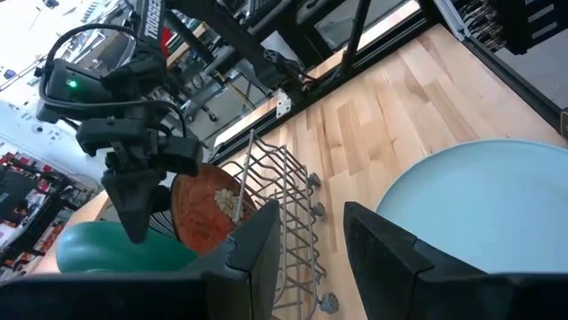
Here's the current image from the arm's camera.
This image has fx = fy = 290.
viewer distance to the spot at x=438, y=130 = 46.1 cm.
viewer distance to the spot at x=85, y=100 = 33.9 cm.
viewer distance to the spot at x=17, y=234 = 228.1 cm.
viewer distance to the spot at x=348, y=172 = 53.6 cm.
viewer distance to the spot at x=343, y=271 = 42.3 cm.
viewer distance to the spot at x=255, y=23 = 107.2 cm.
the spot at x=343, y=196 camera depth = 51.0 cm.
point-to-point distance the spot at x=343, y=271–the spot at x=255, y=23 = 96.2 cm.
